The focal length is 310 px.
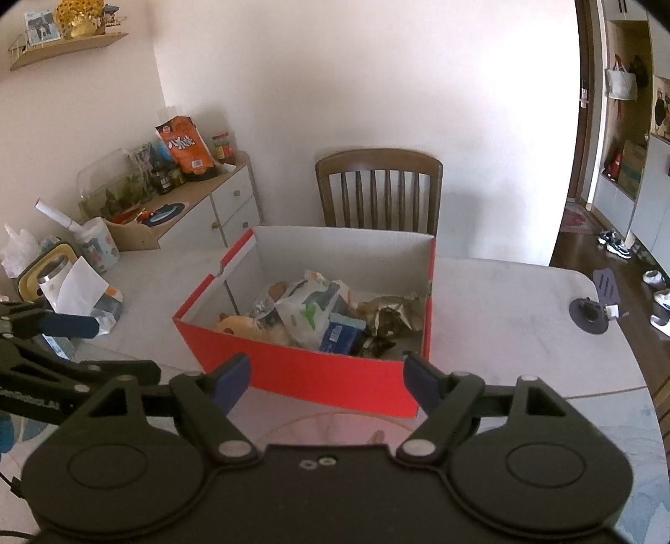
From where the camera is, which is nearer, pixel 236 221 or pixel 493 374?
pixel 493 374

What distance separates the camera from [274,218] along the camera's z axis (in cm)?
131.2

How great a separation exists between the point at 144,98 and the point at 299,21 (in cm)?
65.5

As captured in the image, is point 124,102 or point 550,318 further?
point 124,102

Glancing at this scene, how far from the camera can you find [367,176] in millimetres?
1097

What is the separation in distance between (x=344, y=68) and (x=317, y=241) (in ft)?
2.573

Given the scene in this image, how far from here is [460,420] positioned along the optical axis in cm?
6.5

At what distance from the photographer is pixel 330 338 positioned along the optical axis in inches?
14.33

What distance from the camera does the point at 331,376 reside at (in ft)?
0.952

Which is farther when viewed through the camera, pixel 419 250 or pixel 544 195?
pixel 544 195

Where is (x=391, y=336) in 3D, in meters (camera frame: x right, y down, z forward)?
(0.079, 0.063, 0.382)

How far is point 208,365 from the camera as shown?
0.370 metres

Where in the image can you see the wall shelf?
(67, 48)

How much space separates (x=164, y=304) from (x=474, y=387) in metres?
0.563

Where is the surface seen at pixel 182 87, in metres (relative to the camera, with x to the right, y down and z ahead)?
(-0.590, -0.804, 0.973)

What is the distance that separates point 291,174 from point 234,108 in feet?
1.169

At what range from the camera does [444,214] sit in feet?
3.728

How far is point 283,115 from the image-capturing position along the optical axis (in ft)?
3.323
